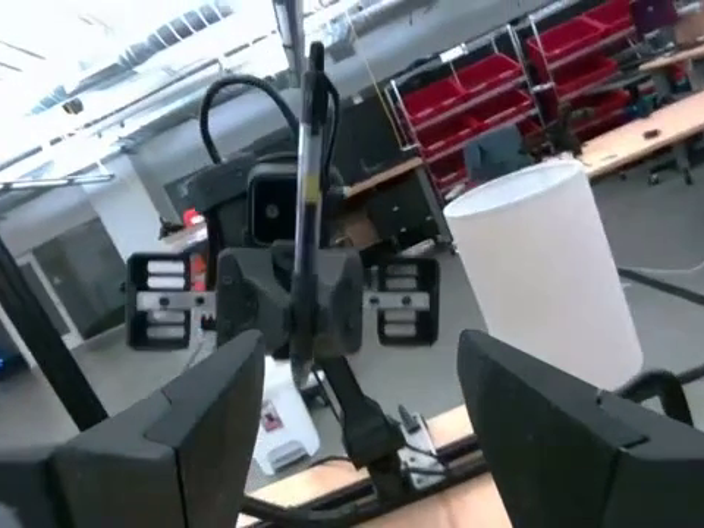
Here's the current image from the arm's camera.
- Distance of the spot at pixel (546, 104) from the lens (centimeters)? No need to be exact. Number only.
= 440
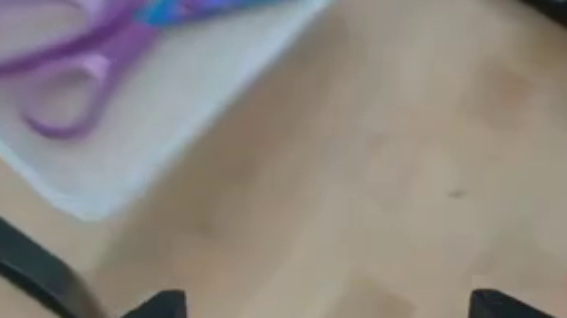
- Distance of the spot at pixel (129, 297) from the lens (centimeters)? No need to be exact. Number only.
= 40
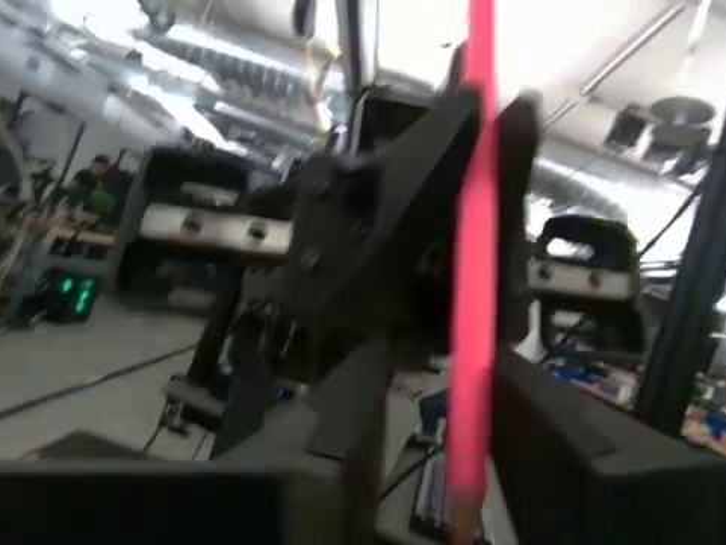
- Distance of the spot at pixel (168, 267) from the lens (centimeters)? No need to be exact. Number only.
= 17
